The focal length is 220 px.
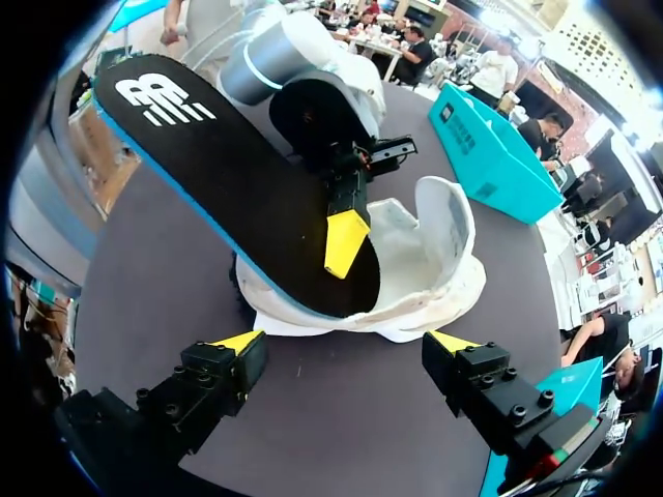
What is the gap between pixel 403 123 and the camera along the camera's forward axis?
47.0 cm

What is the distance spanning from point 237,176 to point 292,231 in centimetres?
4.0

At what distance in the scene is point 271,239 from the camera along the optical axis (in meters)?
0.095

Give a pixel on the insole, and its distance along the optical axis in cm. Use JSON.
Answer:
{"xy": [239, 186], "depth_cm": 8.4}

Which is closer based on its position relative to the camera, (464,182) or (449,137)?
(464,182)

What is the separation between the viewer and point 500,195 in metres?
0.375

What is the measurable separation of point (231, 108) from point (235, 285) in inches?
7.01

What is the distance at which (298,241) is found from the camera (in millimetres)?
112

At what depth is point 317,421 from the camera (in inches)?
6.82

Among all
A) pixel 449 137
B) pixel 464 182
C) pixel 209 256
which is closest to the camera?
pixel 209 256

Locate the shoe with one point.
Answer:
[425,260]

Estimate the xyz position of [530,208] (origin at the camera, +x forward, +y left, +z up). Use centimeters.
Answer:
(39.5, -46.4, 11.6)

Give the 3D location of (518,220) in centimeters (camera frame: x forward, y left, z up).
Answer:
(44.2, -45.6, 9.2)

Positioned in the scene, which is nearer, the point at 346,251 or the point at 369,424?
the point at 346,251

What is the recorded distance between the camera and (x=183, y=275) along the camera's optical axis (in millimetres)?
198

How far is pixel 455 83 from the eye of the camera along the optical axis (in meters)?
3.192

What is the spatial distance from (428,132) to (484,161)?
8.67 inches

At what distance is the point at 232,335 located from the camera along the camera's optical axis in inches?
7.47

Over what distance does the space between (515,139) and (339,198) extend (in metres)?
0.751
